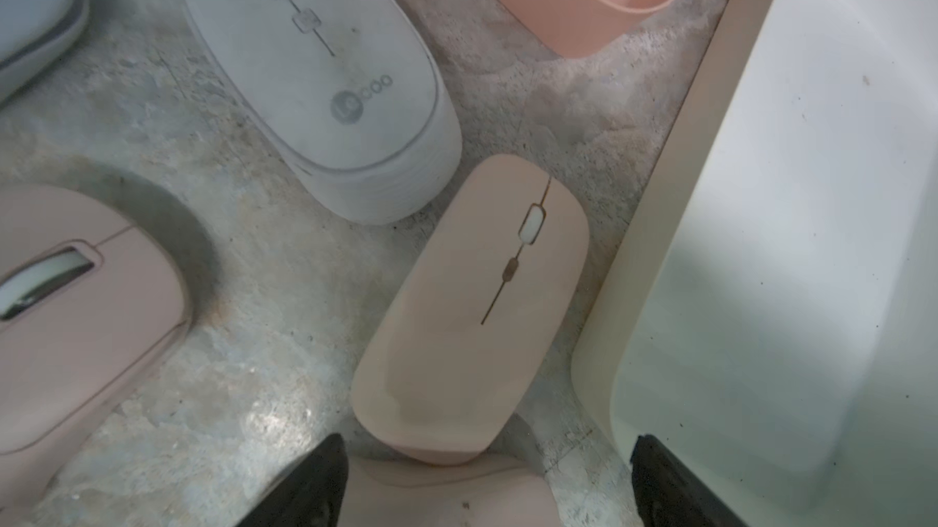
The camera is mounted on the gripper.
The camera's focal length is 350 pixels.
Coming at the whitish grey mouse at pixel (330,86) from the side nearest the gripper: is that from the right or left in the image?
Right
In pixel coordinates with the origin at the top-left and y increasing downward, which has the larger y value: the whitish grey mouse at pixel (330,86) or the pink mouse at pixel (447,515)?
The pink mouse
